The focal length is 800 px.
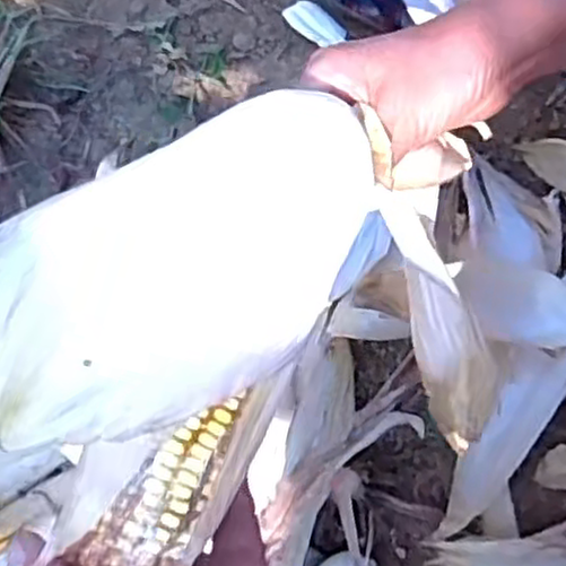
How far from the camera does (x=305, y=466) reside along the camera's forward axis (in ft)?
1.99

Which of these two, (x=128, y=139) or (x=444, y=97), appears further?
(x=128, y=139)

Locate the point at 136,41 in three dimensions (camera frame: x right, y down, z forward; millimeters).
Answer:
(-155, -255, 818)

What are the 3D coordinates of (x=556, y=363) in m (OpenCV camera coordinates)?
(0.218, 0.060, 0.653)

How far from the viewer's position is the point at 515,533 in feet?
2.24

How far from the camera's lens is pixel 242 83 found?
80.7 centimetres

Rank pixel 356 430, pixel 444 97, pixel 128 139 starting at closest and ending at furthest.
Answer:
pixel 444 97, pixel 356 430, pixel 128 139

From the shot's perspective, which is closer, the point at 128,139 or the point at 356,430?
the point at 356,430

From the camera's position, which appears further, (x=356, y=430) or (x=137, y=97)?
(x=137, y=97)

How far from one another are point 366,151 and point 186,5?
55.2 centimetres

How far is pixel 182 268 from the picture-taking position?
308 millimetres

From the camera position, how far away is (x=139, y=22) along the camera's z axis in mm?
822

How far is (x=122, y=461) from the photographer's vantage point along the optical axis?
0.30m

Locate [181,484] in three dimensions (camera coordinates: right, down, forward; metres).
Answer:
(-0.035, 0.068, 0.299)

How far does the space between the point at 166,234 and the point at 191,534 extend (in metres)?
0.11

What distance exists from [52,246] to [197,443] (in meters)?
0.09

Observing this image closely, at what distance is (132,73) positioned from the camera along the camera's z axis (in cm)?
81.7

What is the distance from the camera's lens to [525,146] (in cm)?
74.0

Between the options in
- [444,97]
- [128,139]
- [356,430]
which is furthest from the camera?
[128,139]

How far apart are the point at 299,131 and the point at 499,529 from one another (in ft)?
1.54

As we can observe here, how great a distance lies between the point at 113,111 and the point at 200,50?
11.0 centimetres

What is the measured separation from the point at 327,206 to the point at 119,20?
0.60m

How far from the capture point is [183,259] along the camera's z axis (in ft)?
1.01
